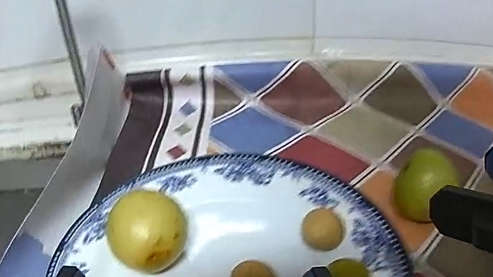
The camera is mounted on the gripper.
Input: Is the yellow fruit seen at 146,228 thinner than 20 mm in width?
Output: No
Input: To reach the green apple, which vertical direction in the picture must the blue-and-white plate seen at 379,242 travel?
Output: Up
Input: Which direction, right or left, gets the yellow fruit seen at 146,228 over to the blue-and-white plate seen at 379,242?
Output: Right
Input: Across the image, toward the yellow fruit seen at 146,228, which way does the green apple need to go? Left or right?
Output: Left
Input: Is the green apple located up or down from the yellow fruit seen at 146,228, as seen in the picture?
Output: Up
